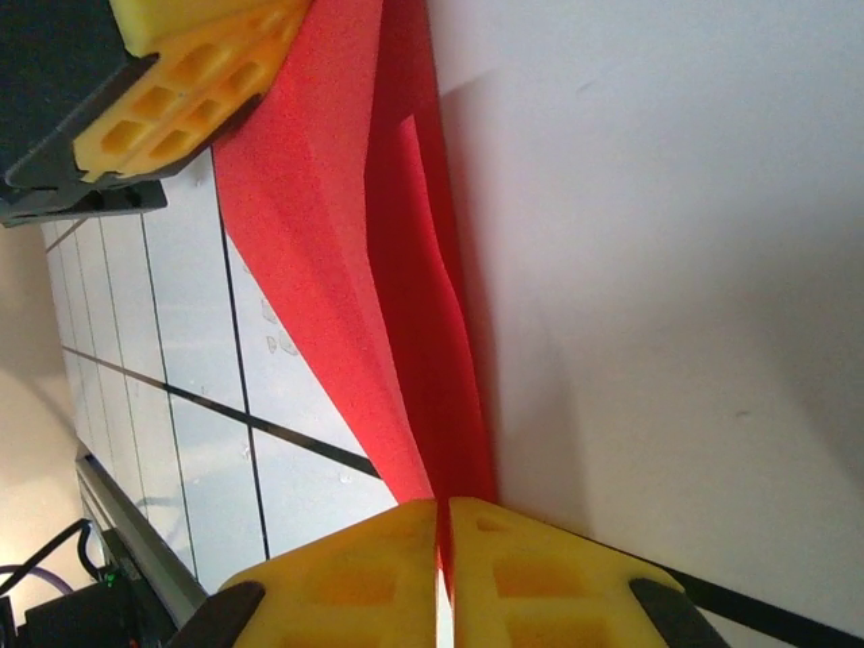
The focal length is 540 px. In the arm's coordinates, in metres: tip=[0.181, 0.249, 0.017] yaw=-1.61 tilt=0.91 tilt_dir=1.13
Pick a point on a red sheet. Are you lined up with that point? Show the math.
Red sheet: pixel (334, 185)
Spot straight below the gripper: (475, 512)
Gap right in the image ≈ -0.033 m
Gap up in the image ≈ 0.062 m
Image right, in the arm's axes = (cos(yaw), sin(yaw)) = (cos(-1.61), sin(-1.61)) = (-0.039, -0.999)
Image up, in the arm's axes = (-sin(yaw), cos(yaw)) = (0.999, -0.039)
Move = gap right × image right + gap up × image up = -0.033 × (-0.039, -0.999) + 0.062 × (0.999, -0.039) = (0.063, 0.031) m
Goal = tip + move = (0.181, 0.249) + (0.063, 0.031) = (0.244, 0.280) m
Length of the move = √(0.063² + 0.031²) = 0.070 m
Lined up (within 0.02 m)? 0.070 ≥ 0.02, so no
